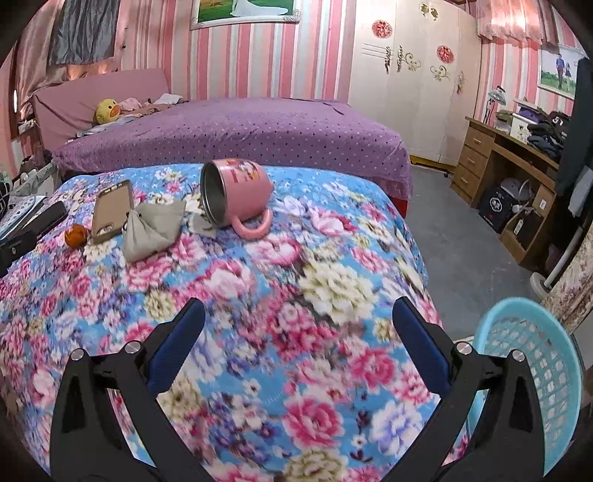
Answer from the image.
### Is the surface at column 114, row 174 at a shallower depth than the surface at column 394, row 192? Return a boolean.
True

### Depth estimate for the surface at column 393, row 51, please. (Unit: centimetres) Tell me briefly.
About 154.5 cm.

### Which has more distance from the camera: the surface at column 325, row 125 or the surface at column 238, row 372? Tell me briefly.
The surface at column 325, row 125 is more distant.

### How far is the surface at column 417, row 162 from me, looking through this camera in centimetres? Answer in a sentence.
The camera is 223.3 cm from the surface at column 417, row 162.

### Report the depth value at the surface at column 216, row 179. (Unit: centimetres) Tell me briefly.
The surface at column 216, row 179 sits about 26.6 cm away.

